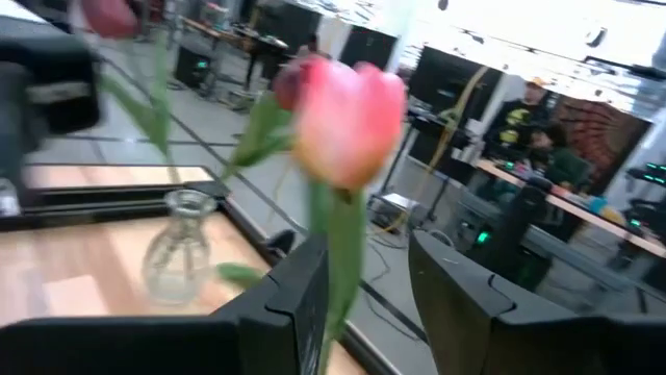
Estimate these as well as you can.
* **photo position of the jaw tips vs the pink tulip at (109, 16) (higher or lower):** lower
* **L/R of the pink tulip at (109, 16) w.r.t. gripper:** left
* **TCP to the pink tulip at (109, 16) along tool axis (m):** 0.205
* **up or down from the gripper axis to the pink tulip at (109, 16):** up
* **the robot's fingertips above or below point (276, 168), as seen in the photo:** below
